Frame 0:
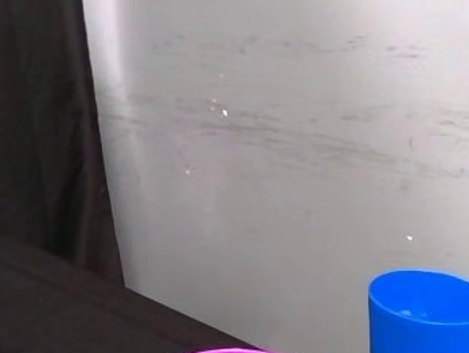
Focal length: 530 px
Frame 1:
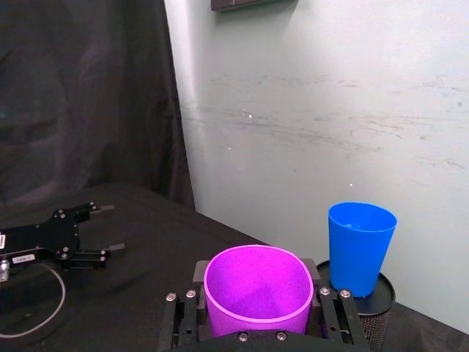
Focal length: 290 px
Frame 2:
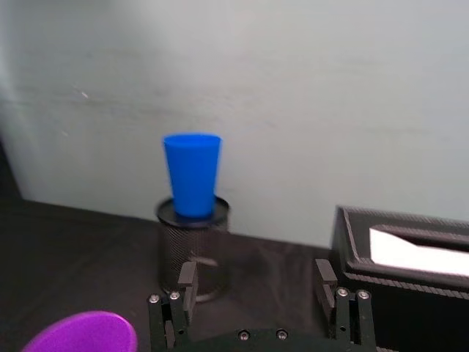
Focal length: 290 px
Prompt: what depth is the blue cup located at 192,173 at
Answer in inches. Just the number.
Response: 11.5

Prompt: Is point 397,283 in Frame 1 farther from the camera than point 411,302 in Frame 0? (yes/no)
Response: yes

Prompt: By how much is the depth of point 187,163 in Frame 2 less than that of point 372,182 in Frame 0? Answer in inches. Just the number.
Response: 18.4

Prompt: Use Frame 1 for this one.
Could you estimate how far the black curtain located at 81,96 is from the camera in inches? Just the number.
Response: 29.1

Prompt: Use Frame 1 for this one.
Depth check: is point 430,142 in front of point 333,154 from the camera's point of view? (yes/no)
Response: yes

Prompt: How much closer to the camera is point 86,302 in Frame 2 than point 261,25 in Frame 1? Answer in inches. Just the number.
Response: 17.6

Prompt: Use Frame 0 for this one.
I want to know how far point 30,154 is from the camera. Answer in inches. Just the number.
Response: 33.8

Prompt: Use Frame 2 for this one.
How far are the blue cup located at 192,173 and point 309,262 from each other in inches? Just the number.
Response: 8.8

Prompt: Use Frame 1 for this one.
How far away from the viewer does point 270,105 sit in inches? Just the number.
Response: 32.1

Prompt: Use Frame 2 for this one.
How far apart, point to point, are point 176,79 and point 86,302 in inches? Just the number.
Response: 21.8

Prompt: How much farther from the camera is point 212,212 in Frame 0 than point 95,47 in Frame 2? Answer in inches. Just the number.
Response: 8.4

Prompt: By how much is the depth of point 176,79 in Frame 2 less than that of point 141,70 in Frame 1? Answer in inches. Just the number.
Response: 4.2

